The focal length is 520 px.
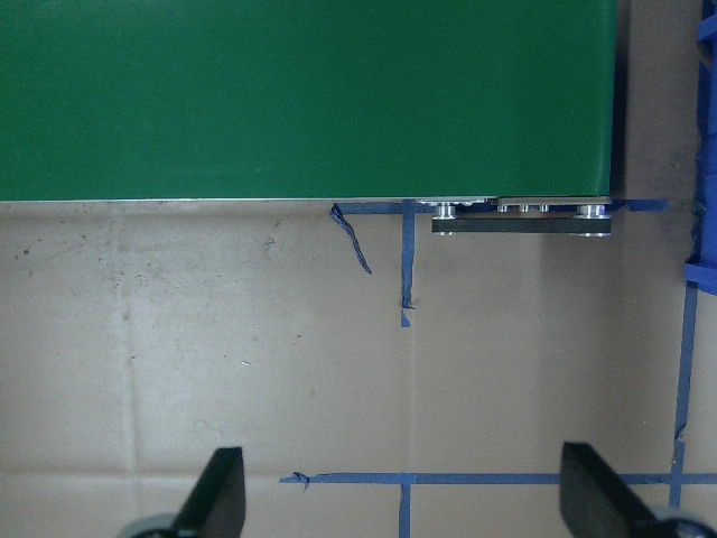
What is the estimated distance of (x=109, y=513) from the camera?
1.571 ft

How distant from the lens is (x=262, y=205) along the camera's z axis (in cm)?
44.0

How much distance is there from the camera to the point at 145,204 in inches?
17.44

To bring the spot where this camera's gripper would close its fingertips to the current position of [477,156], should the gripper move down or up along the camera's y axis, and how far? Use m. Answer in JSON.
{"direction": "up", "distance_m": 0.136}

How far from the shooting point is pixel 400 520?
47.1 cm

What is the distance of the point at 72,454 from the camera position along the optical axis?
1.551 ft

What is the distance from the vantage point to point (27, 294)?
17.94 inches

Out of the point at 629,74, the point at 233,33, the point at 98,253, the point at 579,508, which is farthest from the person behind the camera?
the point at 98,253

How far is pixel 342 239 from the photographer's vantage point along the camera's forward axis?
441mm

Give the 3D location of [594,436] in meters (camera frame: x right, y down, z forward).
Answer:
(0.204, 0.147, 0.456)

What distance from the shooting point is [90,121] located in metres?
0.37

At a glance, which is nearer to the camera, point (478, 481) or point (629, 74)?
point (629, 74)

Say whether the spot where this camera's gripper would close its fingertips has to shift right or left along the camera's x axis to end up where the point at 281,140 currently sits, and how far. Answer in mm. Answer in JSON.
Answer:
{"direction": "left", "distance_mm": 67}

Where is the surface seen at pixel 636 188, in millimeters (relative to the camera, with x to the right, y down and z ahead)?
(227, -66, 429)

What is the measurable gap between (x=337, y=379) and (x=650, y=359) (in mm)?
269

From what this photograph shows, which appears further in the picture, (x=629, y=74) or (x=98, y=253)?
(x=98, y=253)

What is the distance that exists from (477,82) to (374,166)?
0.09 meters

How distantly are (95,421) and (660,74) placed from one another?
22.24 inches

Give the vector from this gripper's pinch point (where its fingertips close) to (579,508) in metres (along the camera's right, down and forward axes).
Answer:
(0.044, 0.003, -0.028)

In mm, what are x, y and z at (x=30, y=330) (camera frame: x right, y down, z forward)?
(-292, 54, 460)

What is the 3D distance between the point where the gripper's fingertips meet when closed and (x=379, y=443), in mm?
317

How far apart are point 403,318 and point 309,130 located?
17.9 centimetres

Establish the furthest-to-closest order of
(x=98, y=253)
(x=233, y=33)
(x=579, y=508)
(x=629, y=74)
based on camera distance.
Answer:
(x=98, y=253) → (x=629, y=74) → (x=233, y=33) → (x=579, y=508)

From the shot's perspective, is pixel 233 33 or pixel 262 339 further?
pixel 262 339

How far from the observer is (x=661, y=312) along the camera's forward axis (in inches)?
17.36

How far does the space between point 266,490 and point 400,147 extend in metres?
0.33

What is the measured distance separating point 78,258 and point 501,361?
376mm
